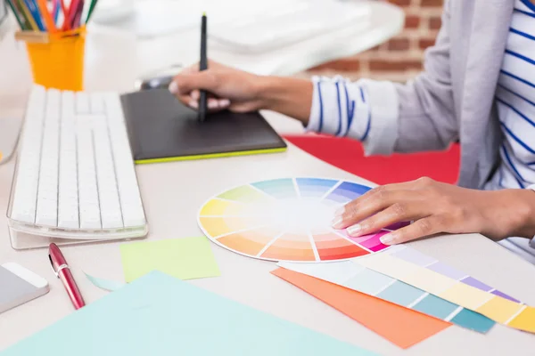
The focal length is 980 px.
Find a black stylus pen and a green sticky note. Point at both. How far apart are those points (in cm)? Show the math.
Black stylus pen: pixel (203, 68), depth: about 120.3 cm
Green sticky note: pixel (169, 258), depth: about 87.8 cm
Gap in the image plane: about 20.7 cm
Depth gap = 120.3 - 87.8 = 32.5 cm
Distance = sqrt(gap in the image plane^2 + depth gap^2) = sqrt(20.7^2 + 32.5^2) = 38.5 cm
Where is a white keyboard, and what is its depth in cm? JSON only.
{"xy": [76, 169], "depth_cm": 99.4}
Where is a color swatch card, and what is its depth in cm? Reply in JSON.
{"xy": [390, 292], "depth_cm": 83.2}
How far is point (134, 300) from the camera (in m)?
0.818
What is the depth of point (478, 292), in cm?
83.2
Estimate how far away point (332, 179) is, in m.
1.018
